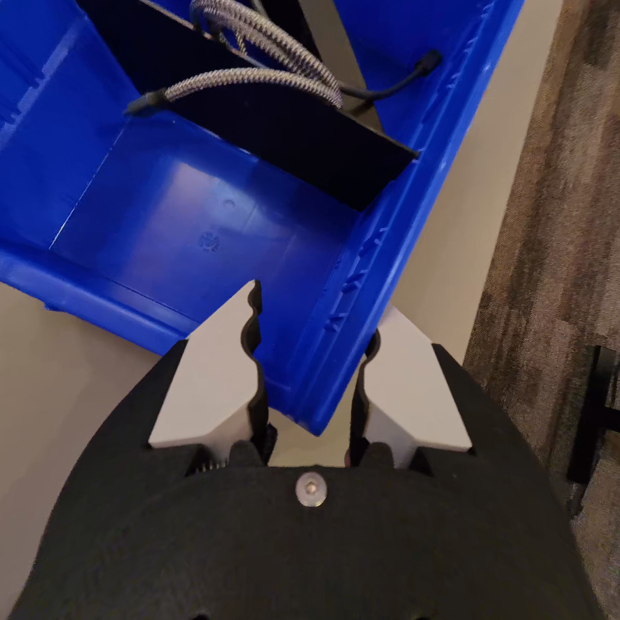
Operator: The surface at (235, 374) is how far from the camera?
[1] 36 mm [2] 78 mm [3] 8 mm [4] 17 mm
Robot: 2
Operator: The surface at (605, 415) is how far from the camera?
[1] 1016 mm [2] 2150 mm
Robot: 1
Operator: The surface at (617, 344) is how far from the camera?
[1] 1113 mm [2] 558 mm
Robot: 1
